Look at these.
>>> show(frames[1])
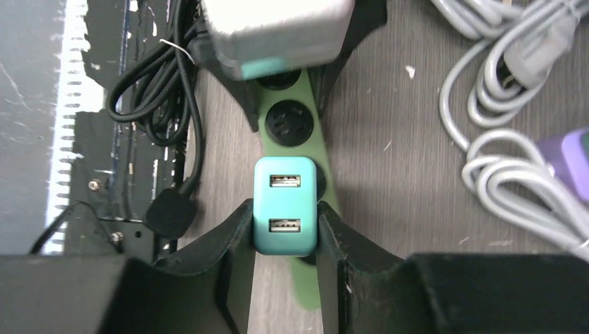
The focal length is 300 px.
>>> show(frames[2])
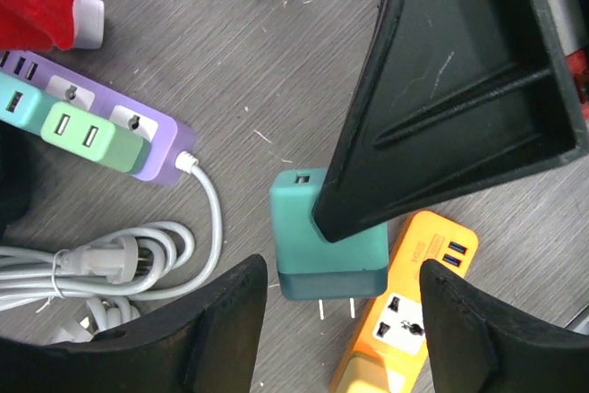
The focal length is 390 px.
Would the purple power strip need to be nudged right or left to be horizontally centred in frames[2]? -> right
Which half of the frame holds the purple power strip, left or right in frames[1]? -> right
